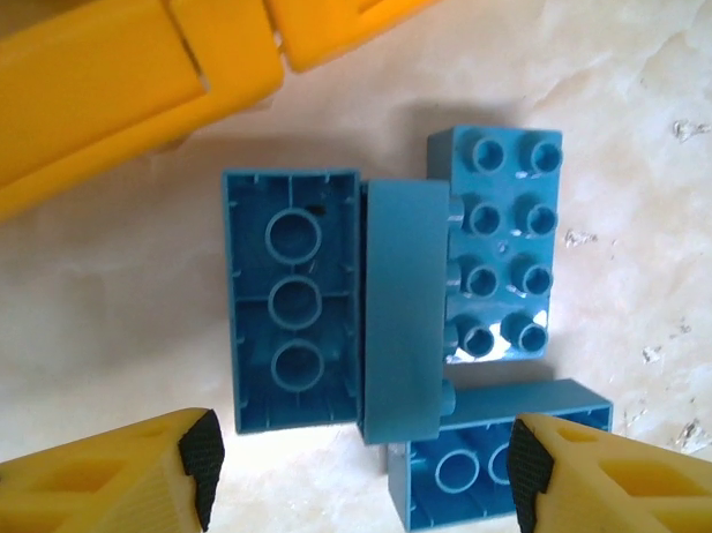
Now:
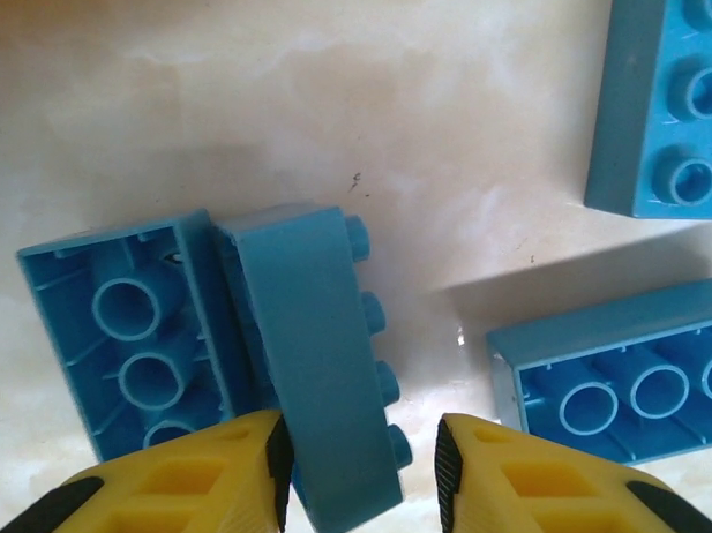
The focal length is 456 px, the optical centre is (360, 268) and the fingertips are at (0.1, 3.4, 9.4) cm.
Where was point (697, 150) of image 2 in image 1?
[481, 317]
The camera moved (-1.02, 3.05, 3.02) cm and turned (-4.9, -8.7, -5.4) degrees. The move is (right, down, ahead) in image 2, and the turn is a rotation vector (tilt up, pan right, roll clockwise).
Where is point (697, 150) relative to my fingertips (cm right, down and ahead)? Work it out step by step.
Match in image 1: (481, 317)
Lens distortion: small
With the camera's turn undone = (481, 317) rotated by (4.9, 8.7, 5.4) degrees = (554, 294)
Disparity in y = 294 − 150 = 144 px
Pixels from centre = 294 − 268 = 26 px
Depth = (focal length × move down − pixels from centre × move ahead) ÷ disparity = (456 × 3.05 − 26 × 3.02) ÷ 144 = (1390.8 − 78.52) ÷ 144 = 1312.28 ÷ 144 = 9.1 cm
Right of the camera = (x − centre x) × depth ÷ focal length = (697 − 360) × 9.1 ÷ 456 = 6.7 cm
Down from the camera = (y − centre y) × depth ÷ focal length = (150 − 268) × 9.1 ÷ 456 = -2.4 cm
Offset = (right, down, depth) − fingertips = (6.7, -2.4, 9.1) − (0.1, 3.4, 9.4) = (6.6, -5.8, -0.3) cm
Between the fingers? no
